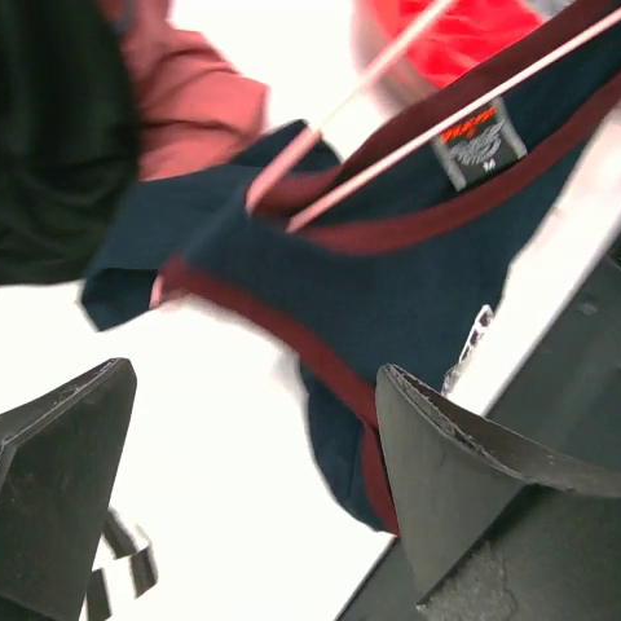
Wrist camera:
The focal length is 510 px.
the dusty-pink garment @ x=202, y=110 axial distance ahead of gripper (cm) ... 35.3
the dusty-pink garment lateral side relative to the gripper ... left
